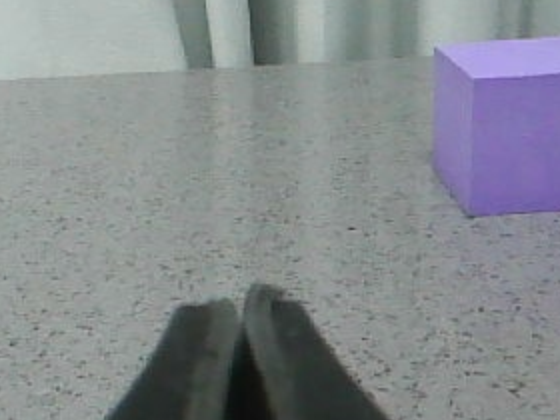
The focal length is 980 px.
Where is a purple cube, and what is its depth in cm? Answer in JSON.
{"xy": [525, 109], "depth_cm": 39.2}
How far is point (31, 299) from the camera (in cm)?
36.0
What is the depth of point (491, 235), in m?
0.390
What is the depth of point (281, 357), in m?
0.100
